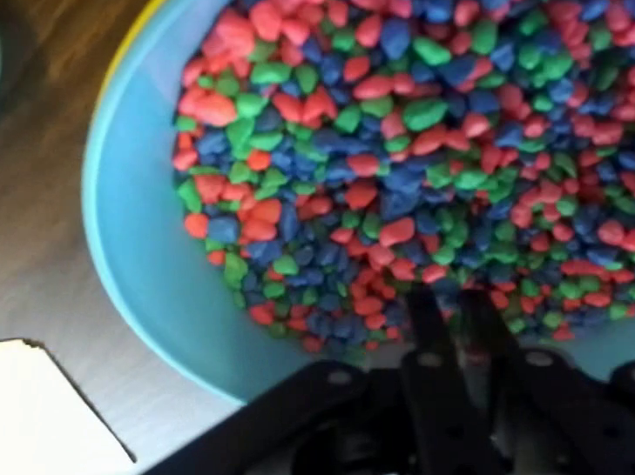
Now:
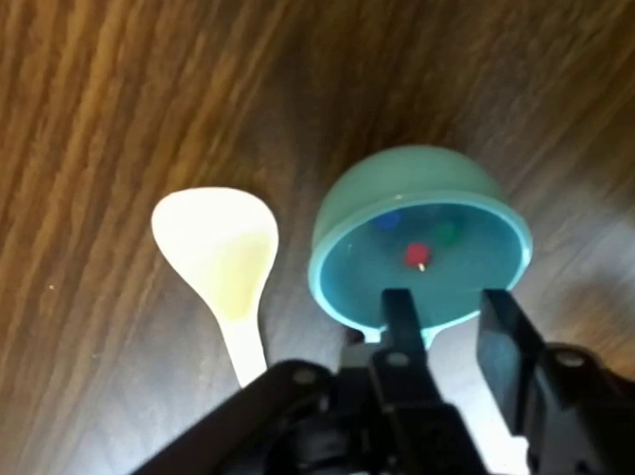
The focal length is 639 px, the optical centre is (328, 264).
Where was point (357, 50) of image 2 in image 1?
out of view
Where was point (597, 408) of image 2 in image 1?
on the gripper
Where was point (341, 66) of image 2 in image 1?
out of view
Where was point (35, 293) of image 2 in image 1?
out of view
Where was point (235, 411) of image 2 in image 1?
on the gripper
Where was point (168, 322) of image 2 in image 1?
out of view
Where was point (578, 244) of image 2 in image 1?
hidden
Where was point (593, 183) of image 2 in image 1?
hidden
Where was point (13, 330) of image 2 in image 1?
out of view
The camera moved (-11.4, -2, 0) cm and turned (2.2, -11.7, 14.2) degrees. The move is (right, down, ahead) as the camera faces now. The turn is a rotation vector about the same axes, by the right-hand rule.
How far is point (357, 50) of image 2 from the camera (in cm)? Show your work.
Match in image 1: out of view, so can't triangulate
Depth ≈ 16.8 cm
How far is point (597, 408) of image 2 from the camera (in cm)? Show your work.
Match in image 1: it moves with the camera, so can't triangulate
Depth ≈ 10.2 cm
